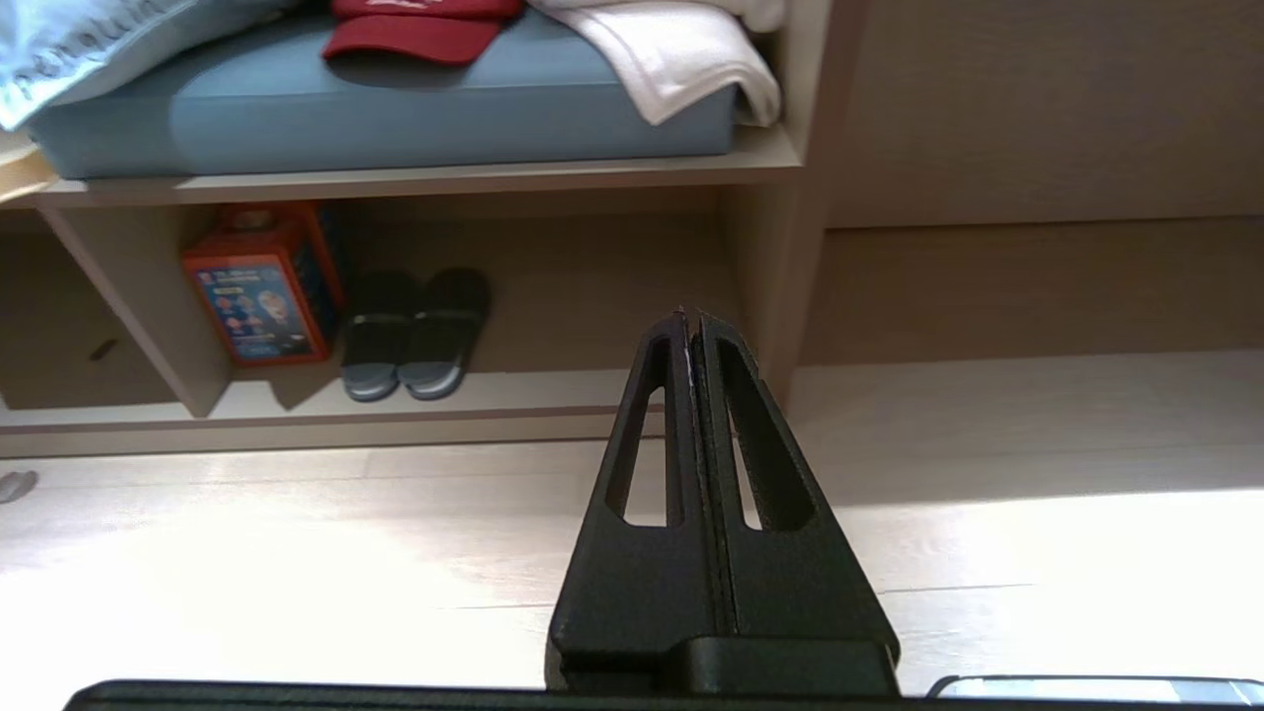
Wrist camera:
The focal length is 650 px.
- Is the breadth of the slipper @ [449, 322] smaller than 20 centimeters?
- Yes.
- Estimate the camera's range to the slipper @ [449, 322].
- 99.0 centimeters.
